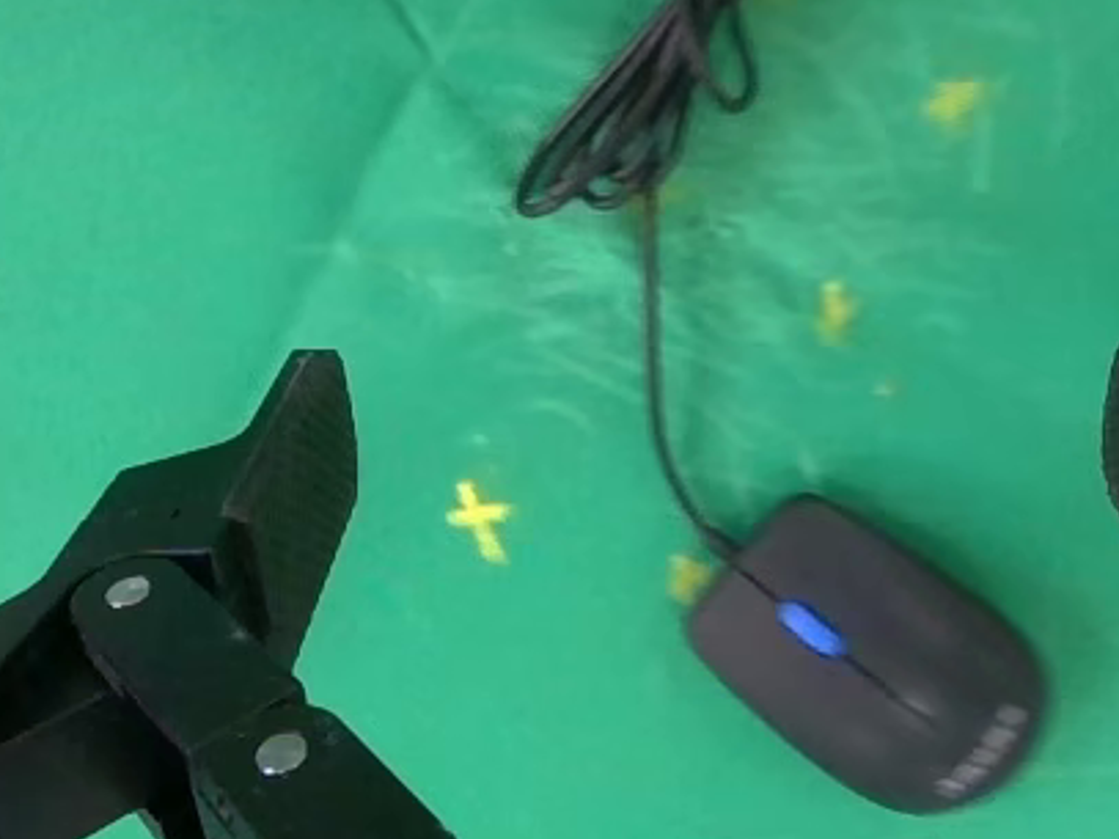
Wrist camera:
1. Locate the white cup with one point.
I can't see the white cup here.
2. Can you see a black mouse?
yes
